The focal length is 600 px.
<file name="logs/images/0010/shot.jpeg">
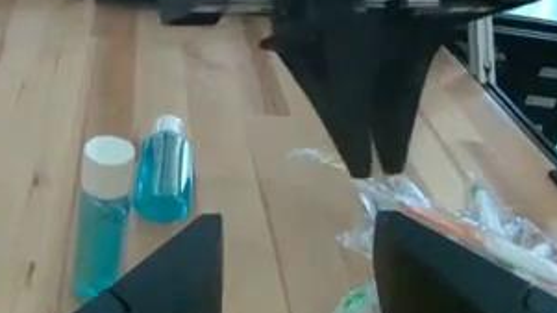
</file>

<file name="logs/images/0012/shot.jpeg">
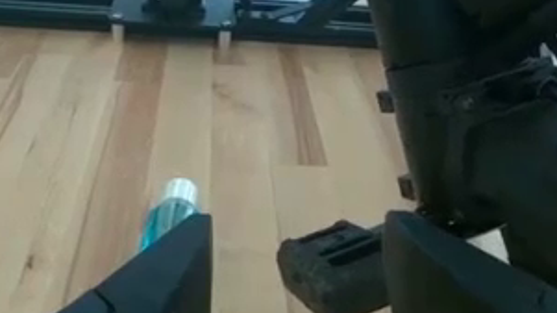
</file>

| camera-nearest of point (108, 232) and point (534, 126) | point (534, 126) |
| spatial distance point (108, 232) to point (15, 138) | 126 mm |
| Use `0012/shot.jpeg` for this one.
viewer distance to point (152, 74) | 536 mm |
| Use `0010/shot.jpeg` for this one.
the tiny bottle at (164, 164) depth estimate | 382 mm |
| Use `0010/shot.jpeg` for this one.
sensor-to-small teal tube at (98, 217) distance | 274 mm |
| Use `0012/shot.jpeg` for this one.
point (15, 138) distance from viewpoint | 432 mm |
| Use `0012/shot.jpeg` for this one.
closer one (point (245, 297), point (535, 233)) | point (535, 233) |
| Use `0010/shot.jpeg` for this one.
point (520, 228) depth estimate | 441 mm |
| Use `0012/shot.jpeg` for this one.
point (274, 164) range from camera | 444 mm |
